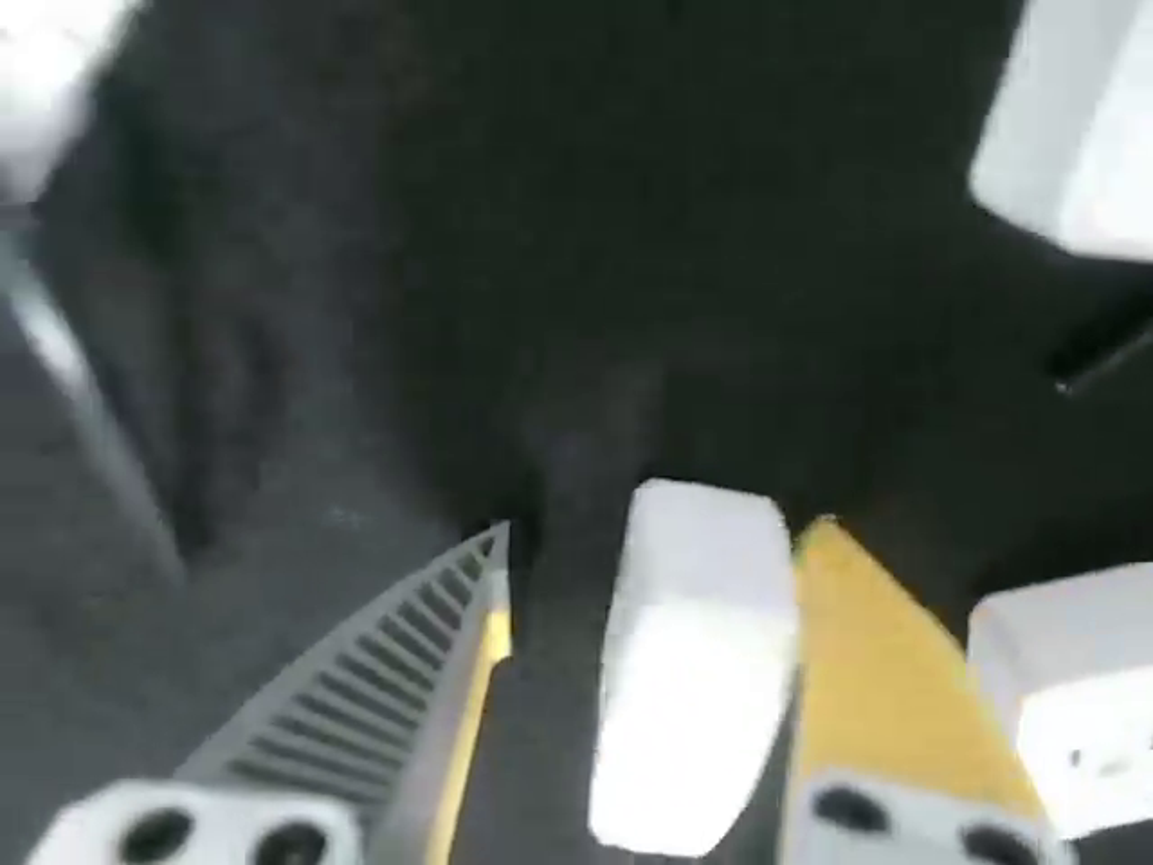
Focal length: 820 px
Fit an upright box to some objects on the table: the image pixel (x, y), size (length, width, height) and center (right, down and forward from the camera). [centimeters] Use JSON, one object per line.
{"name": "white block", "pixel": [699, 655], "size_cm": [4.5, 2.3, 2.7], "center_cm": [1.3, 3.2, 11.6]}

